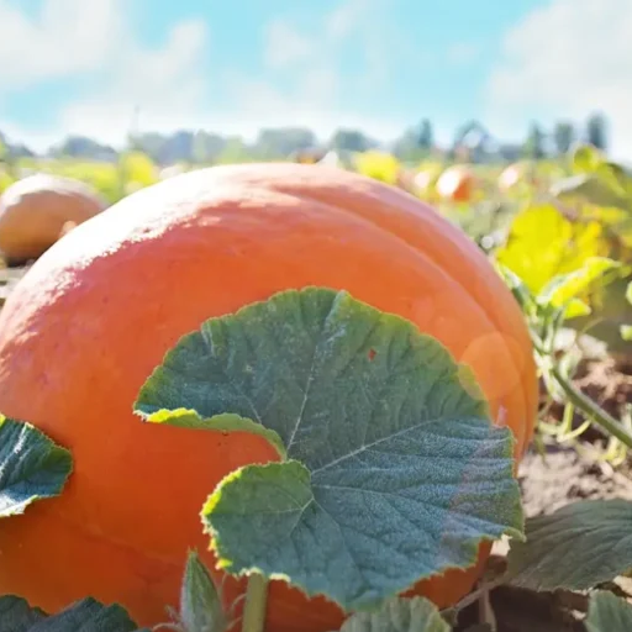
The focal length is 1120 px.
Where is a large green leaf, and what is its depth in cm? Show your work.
Position in the image: (341, 444)
Endpoints: (182, 338), (519, 536)
Apparent size = √((519 − 182)² + (536 − 338)²) = 391 px
Actual size ≈ 20.1 cm
Distance = focal length × actual size ÷ apparent size = 1120 × 20.1 ÷ 391 = 57.6 cm
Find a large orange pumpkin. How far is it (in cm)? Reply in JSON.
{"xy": [163, 300], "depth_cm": 67.9}
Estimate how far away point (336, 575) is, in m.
0.502
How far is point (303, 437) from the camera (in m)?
0.578
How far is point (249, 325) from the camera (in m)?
0.607
